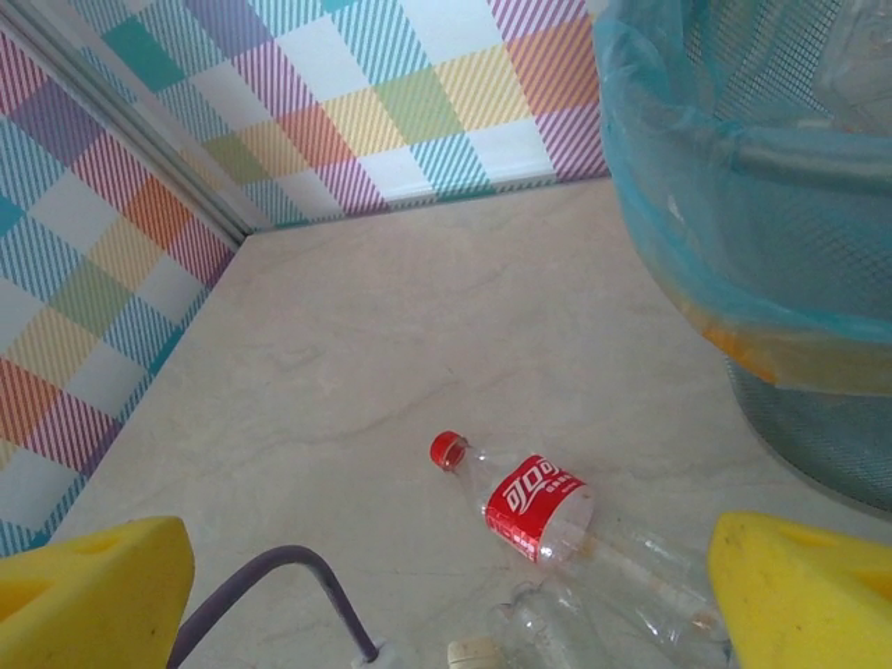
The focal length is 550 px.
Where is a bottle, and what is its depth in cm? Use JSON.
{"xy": [531, 502], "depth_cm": 36.4}
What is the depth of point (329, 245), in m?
0.802
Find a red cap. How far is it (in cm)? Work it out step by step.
Pixel: (448, 449)
Opposite edges: (436, 464), (458, 435)
Size in pixels = sqrt((458 - 436)**2 + (464 - 435)**2) = 36 px
Physical size ~ 3.0 cm
Depth = focal length * physical size / size in pixels = 550 * 3.0 / 36 = 45.8 cm
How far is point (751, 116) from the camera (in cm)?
30.7
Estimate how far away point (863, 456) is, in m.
0.279
